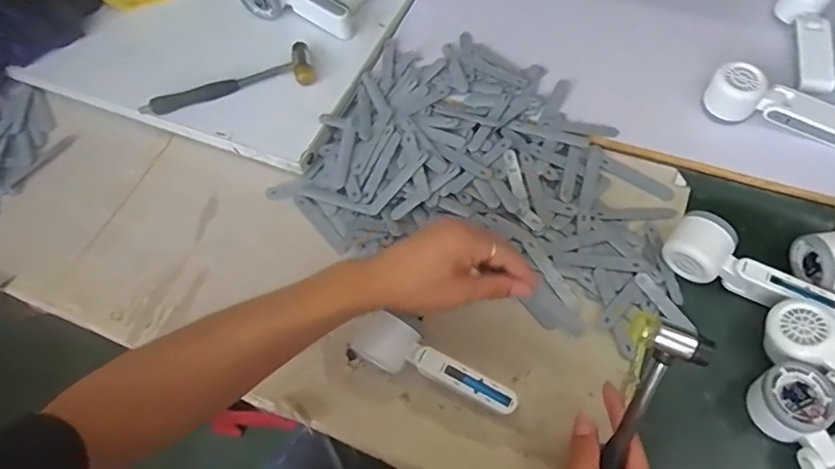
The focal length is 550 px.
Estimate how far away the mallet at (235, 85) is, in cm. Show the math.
Edge pixels: (140, 112), (308, 46)
Real span ≈ 23.5 cm
Apparent span = sqrt((308 - 140)^2 + (112 - 46)^2) = 180 px
Distance = focal length * real span / apparent span = 550 * 23.5 / 180 = 71.8 cm
